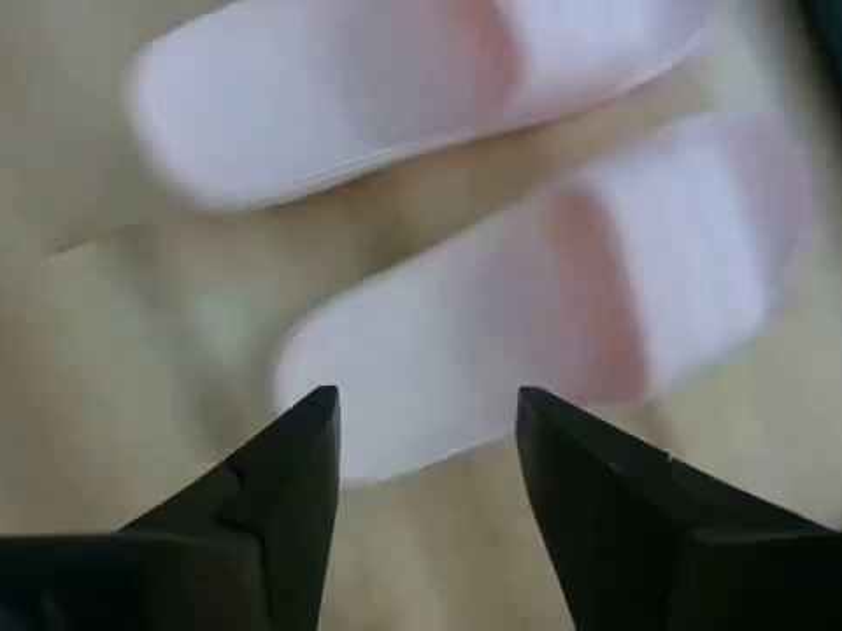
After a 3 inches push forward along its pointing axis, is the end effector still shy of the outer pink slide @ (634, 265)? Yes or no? yes
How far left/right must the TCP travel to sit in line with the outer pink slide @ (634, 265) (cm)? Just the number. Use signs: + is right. 7.9
